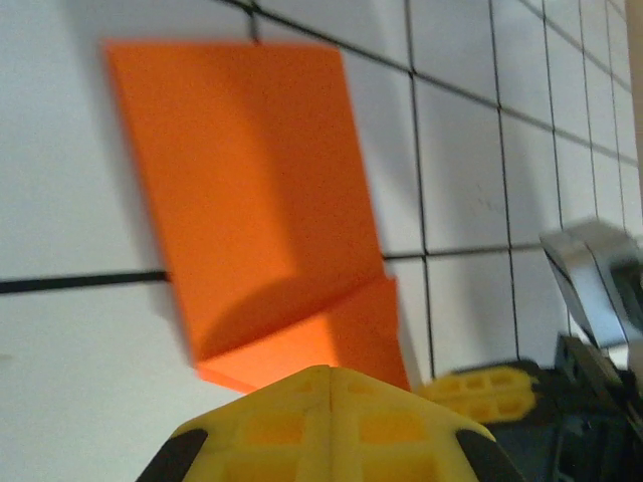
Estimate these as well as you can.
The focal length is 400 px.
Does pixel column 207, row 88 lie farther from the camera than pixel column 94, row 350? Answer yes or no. Yes
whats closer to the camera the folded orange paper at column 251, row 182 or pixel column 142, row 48 Pixel column 142, row 48
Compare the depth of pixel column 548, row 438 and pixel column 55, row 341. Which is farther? Pixel column 548, row 438
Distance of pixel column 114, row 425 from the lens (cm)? 11.4 cm
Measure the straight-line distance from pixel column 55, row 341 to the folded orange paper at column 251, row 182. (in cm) 7.9 cm
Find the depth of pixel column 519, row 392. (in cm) 16.6 cm
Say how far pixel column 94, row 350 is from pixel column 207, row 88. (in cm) 9.1 cm
